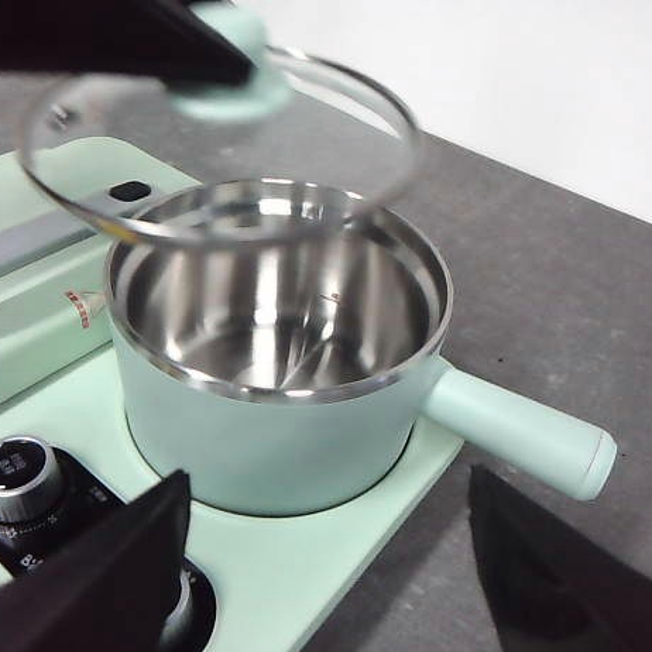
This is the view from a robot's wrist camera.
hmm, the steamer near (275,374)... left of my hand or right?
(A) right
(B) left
(B)
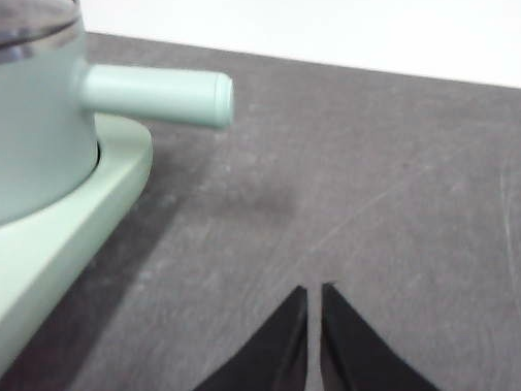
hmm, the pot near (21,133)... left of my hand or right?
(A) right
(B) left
(B)
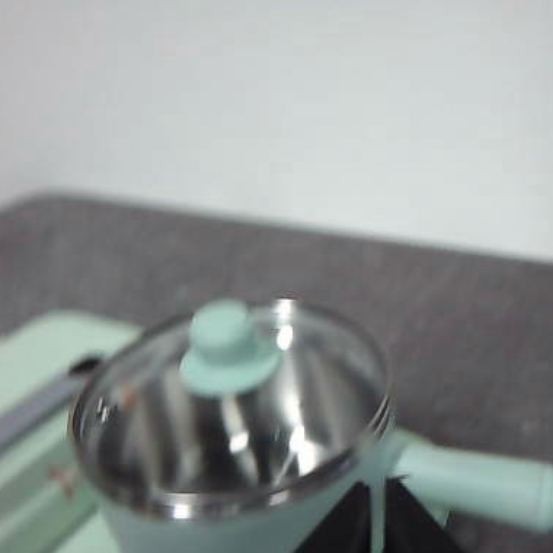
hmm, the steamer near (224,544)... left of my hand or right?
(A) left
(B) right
(A)
